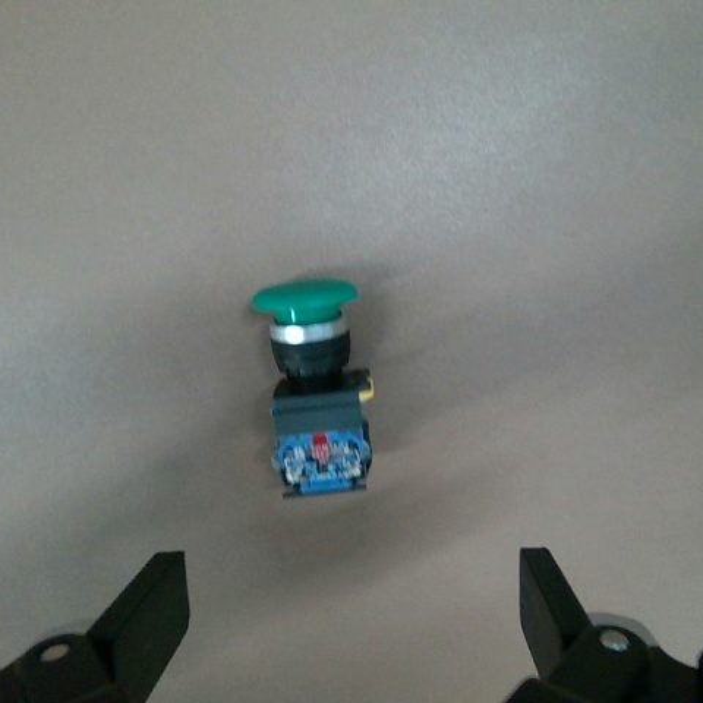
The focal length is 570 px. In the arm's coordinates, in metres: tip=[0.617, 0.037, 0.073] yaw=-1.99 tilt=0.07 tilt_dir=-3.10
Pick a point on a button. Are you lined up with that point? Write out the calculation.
Button: at (312, 394)
Going straight down, the gripper lands at: (356, 486)
Gap right in the image ≈ -0.015 m
Gap up in the image ≈ 0.037 m
Image right, in the arm's axes = (cos(yaw), sin(yaw)) = (cos(-1.99), sin(-1.99)) = (-0.407, -0.913)
Image up, in the arm's axes = (-sin(yaw), cos(yaw)) = (0.913, -0.407)
Move = gap right × image right + gap up × image up = -0.015 × (-0.407, -0.913) + 0.037 × (0.913, -0.407) = (0.040, -0.001) m
Goal = tip + move = (0.617, 0.037) + (0.040, -0.001) = (0.657, 0.036) m
Length of the move = √(0.040² + (-0.001)²) = 0.040 m
Lined up (within 0.02 m)? 0.040 ≥ 0.02, so no
